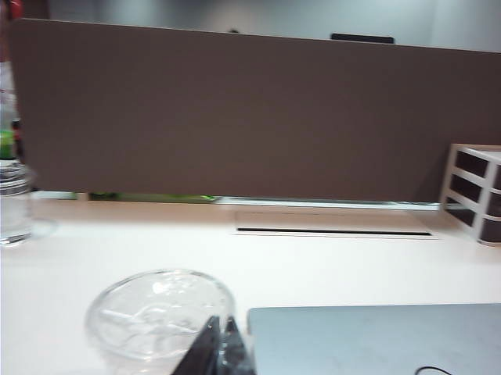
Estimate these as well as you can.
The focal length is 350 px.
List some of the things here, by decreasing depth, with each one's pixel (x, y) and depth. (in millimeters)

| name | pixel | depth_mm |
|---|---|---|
| white drawer organizer | [471, 191] | 688 |
| clear plastic cup | [16, 178] | 518 |
| gray laptop | [452, 339] | 370 |

